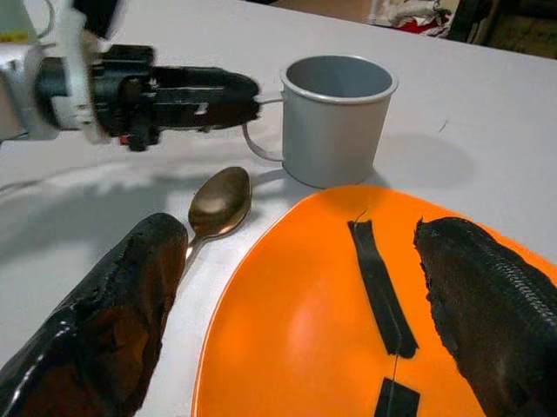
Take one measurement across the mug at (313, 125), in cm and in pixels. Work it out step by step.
True size ~ 10.4 cm
Opposite edges: (297, 179), (336, 56)
Size in pixels = sqrt((336 - 297)**2 + (179 - 56)**2) = 129 px
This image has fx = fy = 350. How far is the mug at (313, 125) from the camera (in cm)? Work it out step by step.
Depth = focal length * true size / size in pixels = 350 * 10.4 / 129 = 28.2 cm
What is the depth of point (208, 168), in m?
0.303
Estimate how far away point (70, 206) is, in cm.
27.0
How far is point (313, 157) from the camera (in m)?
0.273
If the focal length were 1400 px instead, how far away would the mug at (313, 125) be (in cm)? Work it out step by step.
Depth = focal length * true size / size in pixels = 1400 * 10.4 / 129 = 112.9 cm
